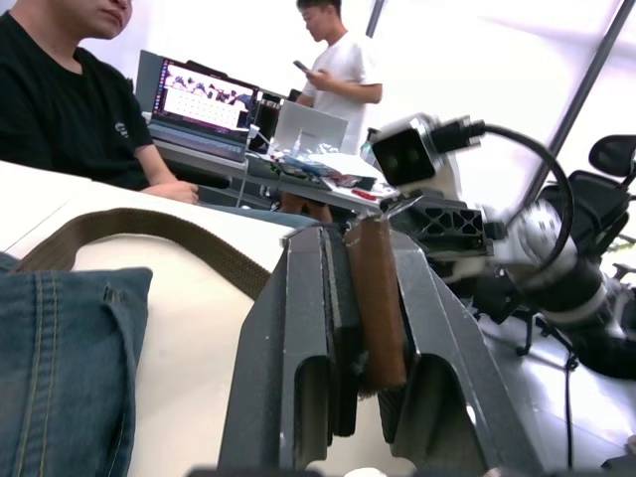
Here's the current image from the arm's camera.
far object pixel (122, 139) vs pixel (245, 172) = Pixel (245, 172).
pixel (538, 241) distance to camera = 30.3 centimeters.
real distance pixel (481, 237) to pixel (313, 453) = 17.7 centimeters.
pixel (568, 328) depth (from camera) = 34.6 centimeters.
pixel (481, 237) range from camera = 21.2 centimeters.
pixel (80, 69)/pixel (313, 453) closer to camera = Pixel (313, 453).
